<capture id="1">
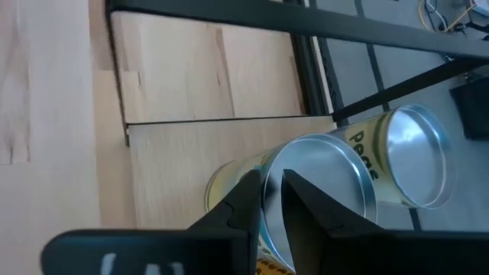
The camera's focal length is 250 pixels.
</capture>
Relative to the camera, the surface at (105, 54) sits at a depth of 225mm.
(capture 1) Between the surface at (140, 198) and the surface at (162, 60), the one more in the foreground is the surface at (140, 198).
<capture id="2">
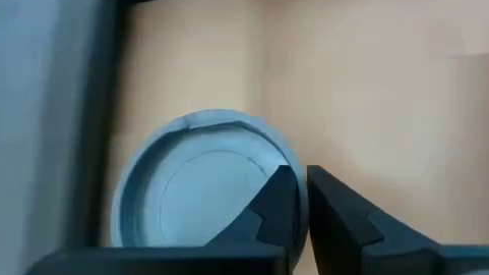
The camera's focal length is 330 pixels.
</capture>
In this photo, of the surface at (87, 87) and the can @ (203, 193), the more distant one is the surface at (87, 87).
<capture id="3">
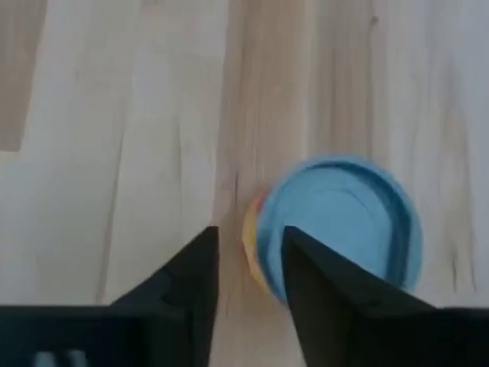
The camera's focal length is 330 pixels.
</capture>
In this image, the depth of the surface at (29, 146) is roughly 139mm.
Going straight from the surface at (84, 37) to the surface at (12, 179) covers 74mm.
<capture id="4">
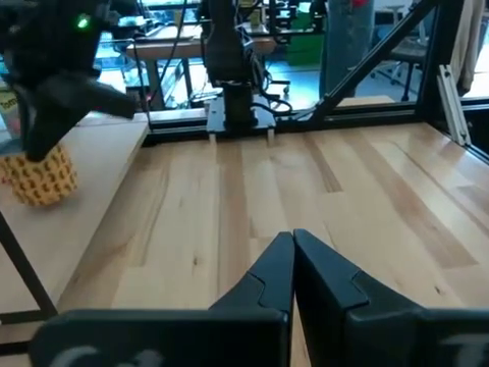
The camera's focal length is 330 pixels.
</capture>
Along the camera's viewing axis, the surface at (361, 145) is 565mm out.
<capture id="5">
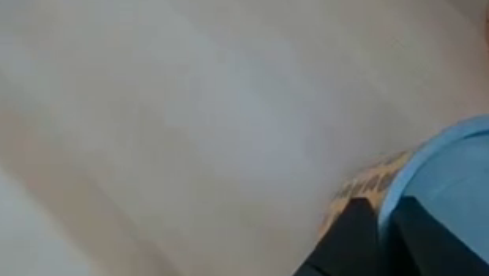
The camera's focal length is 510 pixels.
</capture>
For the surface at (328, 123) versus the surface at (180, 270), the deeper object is the surface at (180, 270).
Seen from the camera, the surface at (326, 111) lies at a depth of 169mm.
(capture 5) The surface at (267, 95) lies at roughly 169mm from the camera.
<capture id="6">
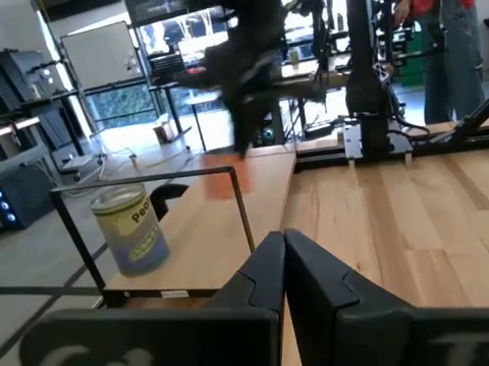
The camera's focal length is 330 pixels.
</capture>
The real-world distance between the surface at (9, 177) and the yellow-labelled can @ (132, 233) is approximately 3129mm.
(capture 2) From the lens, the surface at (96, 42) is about 212mm away.
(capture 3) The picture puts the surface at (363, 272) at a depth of 76mm.
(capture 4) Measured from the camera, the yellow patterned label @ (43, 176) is 346mm away.
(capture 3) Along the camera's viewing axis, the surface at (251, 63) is 165mm out.
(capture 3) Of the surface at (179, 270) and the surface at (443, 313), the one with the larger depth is the surface at (179, 270).
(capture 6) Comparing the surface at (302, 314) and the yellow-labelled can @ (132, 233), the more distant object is the yellow-labelled can @ (132, 233).
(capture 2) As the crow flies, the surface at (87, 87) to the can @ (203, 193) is 140mm.
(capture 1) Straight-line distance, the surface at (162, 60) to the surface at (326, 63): 203mm.
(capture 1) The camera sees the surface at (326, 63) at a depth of 321mm.
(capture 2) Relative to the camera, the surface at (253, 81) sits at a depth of 176mm.
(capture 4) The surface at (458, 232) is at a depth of 357mm.
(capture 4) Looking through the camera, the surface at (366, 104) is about 695mm away.
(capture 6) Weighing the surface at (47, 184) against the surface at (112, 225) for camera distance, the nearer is the surface at (112, 225).
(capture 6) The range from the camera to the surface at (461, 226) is 427mm.
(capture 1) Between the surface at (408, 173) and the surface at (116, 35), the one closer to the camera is the surface at (408, 173).
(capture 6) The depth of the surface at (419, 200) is 507mm.
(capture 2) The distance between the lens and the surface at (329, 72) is 158mm.
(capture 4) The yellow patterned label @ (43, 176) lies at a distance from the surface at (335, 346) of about 362mm.
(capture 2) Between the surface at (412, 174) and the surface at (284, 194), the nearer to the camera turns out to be the surface at (284, 194).
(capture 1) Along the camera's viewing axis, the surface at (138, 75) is 233mm out.
